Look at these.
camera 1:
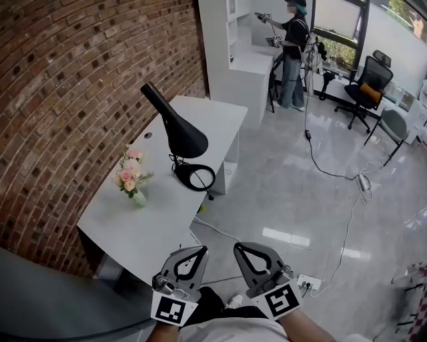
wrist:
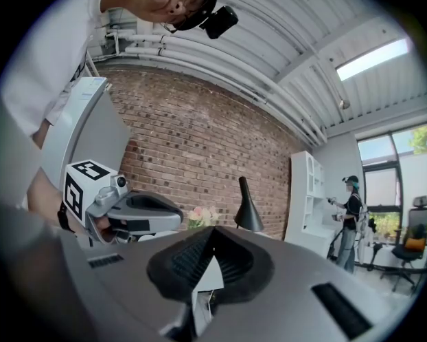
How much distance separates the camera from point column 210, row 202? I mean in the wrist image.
97.7 cm
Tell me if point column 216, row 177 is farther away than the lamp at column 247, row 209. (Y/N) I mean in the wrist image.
Y
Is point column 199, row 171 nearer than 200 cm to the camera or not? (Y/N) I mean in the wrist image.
Y
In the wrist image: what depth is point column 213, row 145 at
106.2 cm
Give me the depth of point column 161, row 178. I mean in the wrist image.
84.6 cm
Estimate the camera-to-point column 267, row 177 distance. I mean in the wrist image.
129.2 cm
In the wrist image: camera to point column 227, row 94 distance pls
125.5 cm
